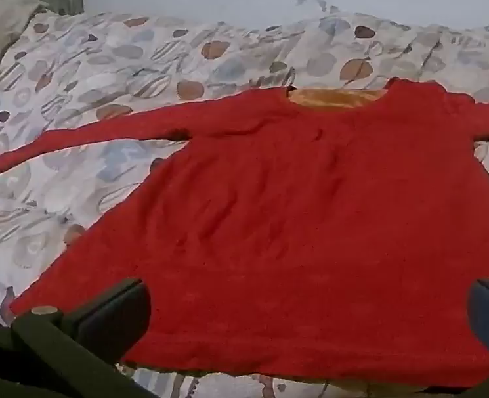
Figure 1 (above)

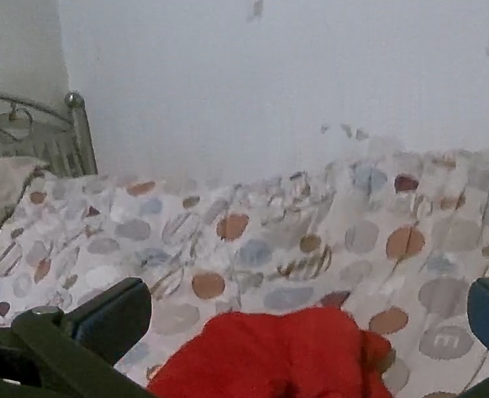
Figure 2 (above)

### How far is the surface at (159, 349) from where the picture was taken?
61.8 cm

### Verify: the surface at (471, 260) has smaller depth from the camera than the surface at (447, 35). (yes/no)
Yes

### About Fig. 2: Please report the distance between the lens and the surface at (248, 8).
168.2 cm

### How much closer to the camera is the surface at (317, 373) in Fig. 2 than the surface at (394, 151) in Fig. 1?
13.6 cm

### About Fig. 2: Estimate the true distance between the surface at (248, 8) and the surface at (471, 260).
135.8 cm

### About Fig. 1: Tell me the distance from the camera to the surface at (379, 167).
49.0 cm

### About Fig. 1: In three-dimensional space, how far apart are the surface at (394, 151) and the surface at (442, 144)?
6.1 cm

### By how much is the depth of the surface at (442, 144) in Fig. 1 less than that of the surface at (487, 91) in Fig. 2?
86.4 cm

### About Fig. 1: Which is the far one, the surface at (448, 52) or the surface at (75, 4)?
The surface at (75, 4)

